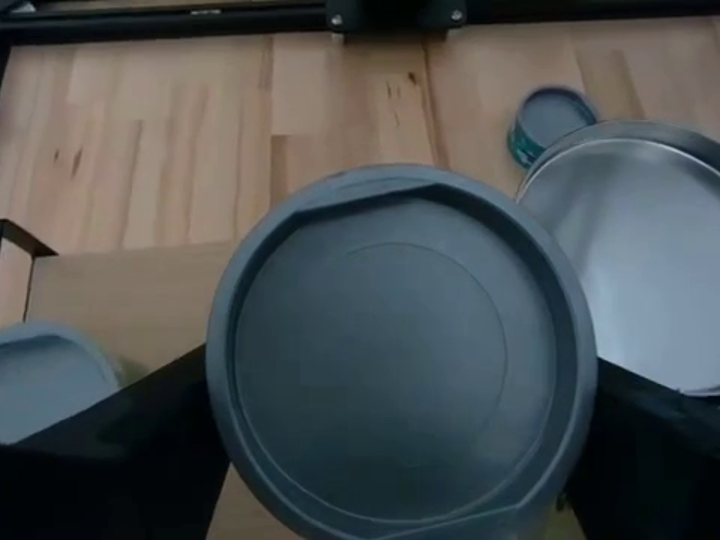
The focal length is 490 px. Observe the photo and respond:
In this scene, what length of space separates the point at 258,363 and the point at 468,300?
0.04 meters

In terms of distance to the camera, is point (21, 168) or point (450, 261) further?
point (21, 168)

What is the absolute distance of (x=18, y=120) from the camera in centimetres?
42.4

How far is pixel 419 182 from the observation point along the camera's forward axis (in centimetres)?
8.4

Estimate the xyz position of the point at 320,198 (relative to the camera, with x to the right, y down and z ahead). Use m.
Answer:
(-0.007, -0.012, 0.084)

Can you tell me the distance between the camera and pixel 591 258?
11.4cm

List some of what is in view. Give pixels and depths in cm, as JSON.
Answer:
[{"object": "round grey-topped metal can", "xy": [402, 348], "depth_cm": 8.6}]

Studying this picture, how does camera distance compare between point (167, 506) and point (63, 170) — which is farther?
point (63, 170)

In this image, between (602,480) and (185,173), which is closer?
(602,480)

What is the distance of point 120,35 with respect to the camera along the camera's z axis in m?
0.46

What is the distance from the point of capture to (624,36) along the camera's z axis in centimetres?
46.1

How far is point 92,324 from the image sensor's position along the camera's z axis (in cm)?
20.4

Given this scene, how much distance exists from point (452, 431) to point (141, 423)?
0.05 meters

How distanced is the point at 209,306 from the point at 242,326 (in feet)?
0.43

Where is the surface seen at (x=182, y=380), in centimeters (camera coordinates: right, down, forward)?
(-2.9, 1.8, 7.8)

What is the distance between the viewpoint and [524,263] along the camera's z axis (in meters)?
0.09

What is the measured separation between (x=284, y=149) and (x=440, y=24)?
182mm

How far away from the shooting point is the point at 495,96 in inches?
17.06
